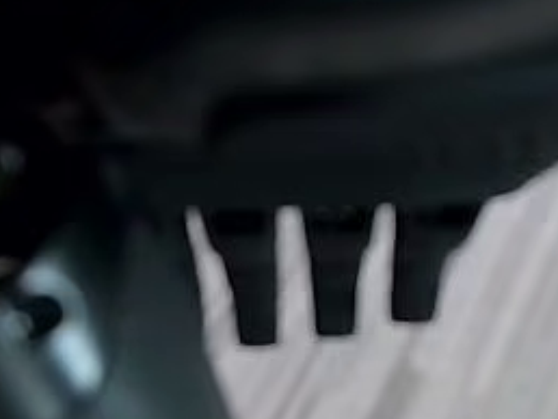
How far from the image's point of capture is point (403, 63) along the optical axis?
2.23 inches

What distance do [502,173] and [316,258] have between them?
0.143 feet

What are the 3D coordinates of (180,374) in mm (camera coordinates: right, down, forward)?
(-12, 19, 76)

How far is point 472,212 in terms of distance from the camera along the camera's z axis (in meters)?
0.099

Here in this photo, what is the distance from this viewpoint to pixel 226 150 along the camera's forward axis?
6.6cm

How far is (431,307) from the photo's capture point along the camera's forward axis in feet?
0.376

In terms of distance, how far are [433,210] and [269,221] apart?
0.024 m

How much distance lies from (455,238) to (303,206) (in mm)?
39

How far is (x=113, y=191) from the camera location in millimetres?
71

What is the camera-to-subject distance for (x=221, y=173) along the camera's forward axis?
0.069 metres

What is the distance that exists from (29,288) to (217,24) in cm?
2.9

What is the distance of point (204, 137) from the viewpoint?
64 millimetres

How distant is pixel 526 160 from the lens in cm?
6.7

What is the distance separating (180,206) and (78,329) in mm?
17

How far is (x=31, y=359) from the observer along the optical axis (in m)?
0.062

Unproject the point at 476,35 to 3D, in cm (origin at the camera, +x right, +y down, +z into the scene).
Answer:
(1.6, -1.3, 5.4)

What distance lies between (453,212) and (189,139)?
48 mm

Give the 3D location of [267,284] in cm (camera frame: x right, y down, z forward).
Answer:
(-0.2, 1.2, 10.4)
